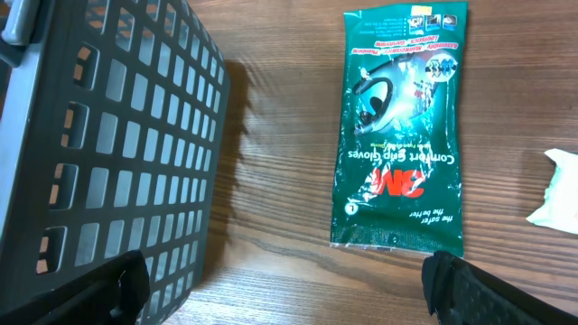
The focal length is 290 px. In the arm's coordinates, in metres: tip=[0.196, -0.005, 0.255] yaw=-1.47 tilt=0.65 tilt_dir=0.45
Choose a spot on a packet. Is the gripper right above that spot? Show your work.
Packet: pixel (398, 175)
Going straight down, the gripper lands at: (343, 223)
Gap right in the image ~ 0.063 m
Gap up in the image ~ 0.055 m
Image right, in the arm's axes = (cos(yaw), sin(yaw)) = (cos(-1.47), sin(-1.47)) = (0.101, -0.995)
Image up, in the arm's axes = (-sin(yaw), cos(yaw)) = (0.995, 0.101)
Move = gap right * image right + gap up * image up = 0.063 * (0.101, -0.995) + 0.055 * (0.995, 0.101) = (0.061, -0.057) m
Target = tip + move = (0.196, -0.005) + (0.061, -0.057) = (0.257, -0.062) m
Distance to move = sqrt(0.061**2 + (-0.057)**2) = 0.083 m
Lined up (within 0.02 m)? 0.083 >= 0.02, so no
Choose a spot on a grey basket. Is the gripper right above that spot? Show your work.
Grey basket: pixel (119, 86)
Going straight down, the gripper lands at: (343, 223)
Gap right in the image ~ -0.135 m
Gap up in the image ~ 0.099 m
Image right, in the arm's axes = (cos(yaw), sin(yaw)) = (cos(-1.47), sin(-1.47)) = (0.101, -0.995)
Image up, in the arm's axes = (-sin(yaw), cos(yaw)) = (0.995, 0.101)
Move = gap right * image right + gap up * image up = -0.135 * (0.101, -0.995) + 0.099 * (0.995, 0.101) = (0.085, 0.144) m
Target = tip + move = (0.196, -0.005) + (0.085, 0.144) = (0.281, 0.139) m
Distance to move = sqrt(0.085**2 + 0.144**2) = 0.167 m
Lined up (within 0.02 m)? 0.167 >= 0.02, so no
